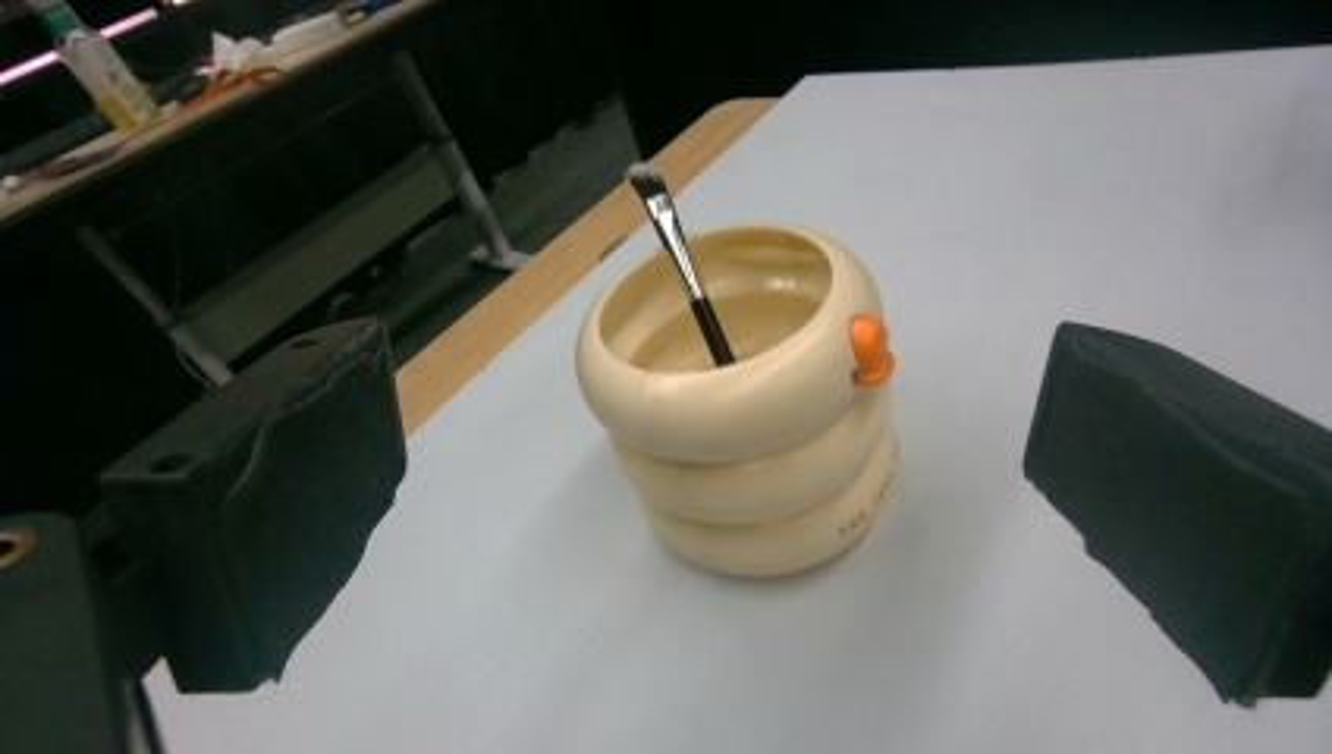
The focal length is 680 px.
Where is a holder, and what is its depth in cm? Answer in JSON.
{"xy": [739, 413], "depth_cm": 19.4}
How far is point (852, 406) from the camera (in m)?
0.21
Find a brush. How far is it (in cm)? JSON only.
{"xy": [683, 265], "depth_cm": 24.1}
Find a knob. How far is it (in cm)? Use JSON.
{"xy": [871, 350], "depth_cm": 19.8}
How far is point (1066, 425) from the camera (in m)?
0.08
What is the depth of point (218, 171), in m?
1.51
